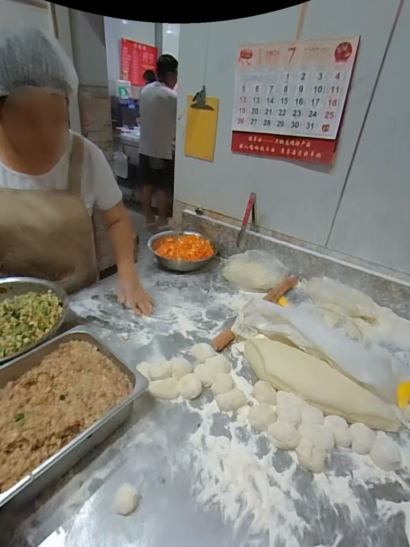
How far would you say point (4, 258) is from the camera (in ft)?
2.889

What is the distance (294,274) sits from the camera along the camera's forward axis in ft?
3.672

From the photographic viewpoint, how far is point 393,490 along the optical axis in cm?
58.5

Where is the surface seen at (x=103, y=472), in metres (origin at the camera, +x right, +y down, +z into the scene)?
(-0.190, 0.372, 0.572)

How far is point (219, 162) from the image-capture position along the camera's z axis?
1.154 meters

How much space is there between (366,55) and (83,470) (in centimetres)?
111.8

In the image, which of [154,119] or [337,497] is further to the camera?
[154,119]

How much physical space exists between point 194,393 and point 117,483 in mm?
231

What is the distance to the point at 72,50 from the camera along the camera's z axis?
152.3 cm

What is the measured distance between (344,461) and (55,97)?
1.009 m

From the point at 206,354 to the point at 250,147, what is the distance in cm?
70.8

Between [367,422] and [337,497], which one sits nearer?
[337,497]

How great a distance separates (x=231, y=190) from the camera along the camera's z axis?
3.811 feet

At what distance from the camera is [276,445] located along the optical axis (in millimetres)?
641

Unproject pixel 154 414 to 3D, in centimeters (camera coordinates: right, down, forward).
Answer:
(-11.1, 30.9, 67.1)

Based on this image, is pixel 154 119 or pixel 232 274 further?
pixel 154 119

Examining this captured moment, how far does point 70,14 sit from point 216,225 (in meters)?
1.215

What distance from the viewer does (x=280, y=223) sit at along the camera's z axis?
110.8cm

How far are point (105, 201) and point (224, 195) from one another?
1.473 feet

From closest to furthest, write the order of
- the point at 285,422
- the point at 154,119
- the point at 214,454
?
1. the point at 214,454
2. the point at 285,422
3. the point at 154,119

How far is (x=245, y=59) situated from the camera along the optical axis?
948mm

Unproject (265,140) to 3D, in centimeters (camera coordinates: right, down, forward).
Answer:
(20.0, -44.2, 101.7)

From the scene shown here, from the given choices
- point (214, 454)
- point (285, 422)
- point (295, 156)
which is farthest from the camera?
point (295, 156)
